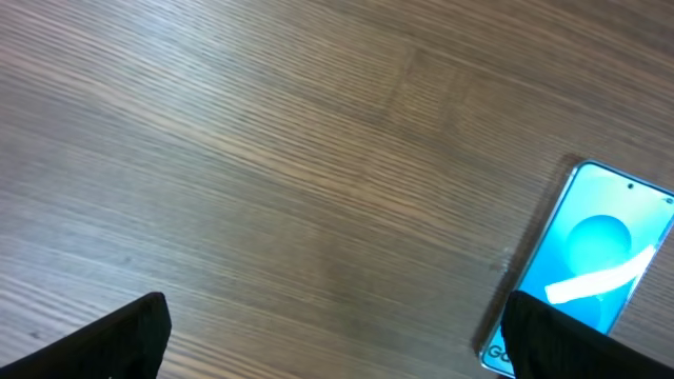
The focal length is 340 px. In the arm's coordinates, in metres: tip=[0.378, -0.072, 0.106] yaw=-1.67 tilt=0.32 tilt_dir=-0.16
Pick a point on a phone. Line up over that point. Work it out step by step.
Phone: pixel (609, 221)
Where the gripper would land: (332, 218)
Error right in the image ~ 0.172 m
Error up in the image ~ 0.001 m
Image right, in the arm's axes = (cos(yaw), sin(yaw)) = (cos(-1.67), sin(-1.67)) = (-0.099, -0.995)
Image up, in the arm's axes = (-sin(yaw), cos(yaw)) = (0.995, -0.099)
Move = error right * image right + error up * image up = 0.172 * (-0.099, -0.995) + 0.001 * (0.995, -0.099) = (-0.016, -0.171) m
New position = tip + move = (0.378, -0.072) + (-0.016, -0.171) = (0.362, -0.243) m
Distance to move = sqrt((-0.016)**2 + (-0.171)**2) = 0.172 m
Lined up before moving (within 0.02 m)? 0.172 >= 0.02, so no
